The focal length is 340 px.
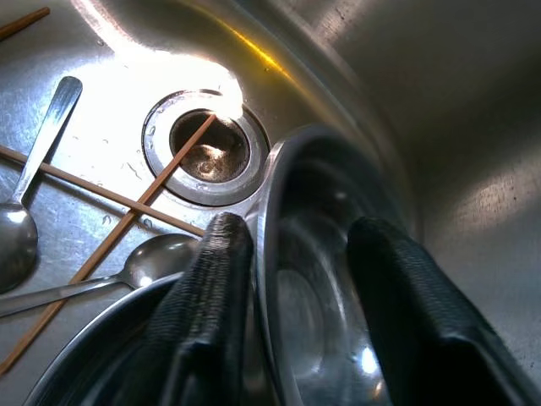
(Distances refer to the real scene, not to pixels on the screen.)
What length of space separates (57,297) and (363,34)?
0.30m

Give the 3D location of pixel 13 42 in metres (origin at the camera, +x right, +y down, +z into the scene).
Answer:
(-0.188, -0.113, 0.248)

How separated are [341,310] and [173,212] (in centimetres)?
15.1

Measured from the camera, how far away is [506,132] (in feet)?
0.80

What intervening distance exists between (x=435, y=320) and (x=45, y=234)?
0.762ft

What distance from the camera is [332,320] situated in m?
0.16

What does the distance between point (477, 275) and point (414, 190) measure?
3.47 inches

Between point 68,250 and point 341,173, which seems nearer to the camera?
point 341,173

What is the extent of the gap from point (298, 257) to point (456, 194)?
0.18m

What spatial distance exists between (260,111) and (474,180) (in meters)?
0.19

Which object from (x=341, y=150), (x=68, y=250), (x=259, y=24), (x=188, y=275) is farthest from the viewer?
(x=259, y=24)

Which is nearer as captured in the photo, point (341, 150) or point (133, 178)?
point (341, 150)

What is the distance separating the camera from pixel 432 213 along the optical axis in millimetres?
288

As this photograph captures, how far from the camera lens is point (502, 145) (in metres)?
0.25

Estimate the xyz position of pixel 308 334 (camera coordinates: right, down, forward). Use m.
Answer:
(0.016, 0.059, 0.148)

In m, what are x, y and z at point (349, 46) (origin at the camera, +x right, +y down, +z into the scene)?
(0.068, -0.135, 0.303)

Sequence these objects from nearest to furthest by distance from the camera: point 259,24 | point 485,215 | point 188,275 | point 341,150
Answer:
point 188,275, point 341,150, point 485,215, point 259,24

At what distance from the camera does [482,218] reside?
0.25 m

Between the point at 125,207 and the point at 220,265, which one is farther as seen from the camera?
the point at 125,207

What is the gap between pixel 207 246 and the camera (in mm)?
79

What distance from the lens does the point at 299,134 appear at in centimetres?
12.8

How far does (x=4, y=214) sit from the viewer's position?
0.20m

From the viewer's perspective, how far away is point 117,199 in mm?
243
